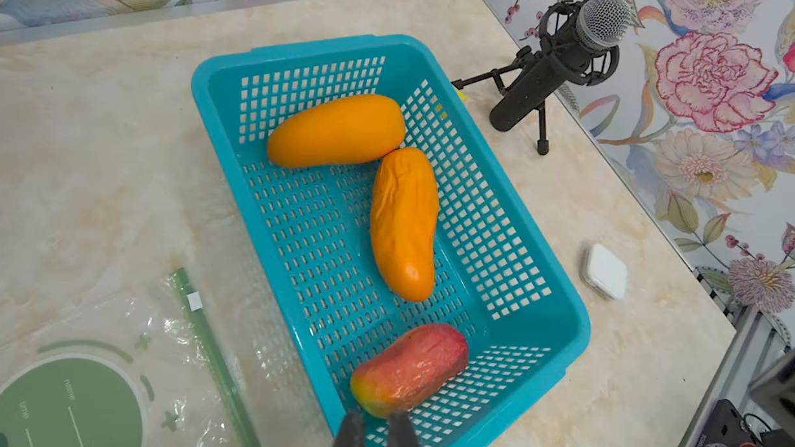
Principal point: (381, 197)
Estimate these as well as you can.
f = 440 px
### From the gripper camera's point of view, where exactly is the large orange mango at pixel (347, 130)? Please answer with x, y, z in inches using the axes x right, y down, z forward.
-1.2, -2.2, 16.9

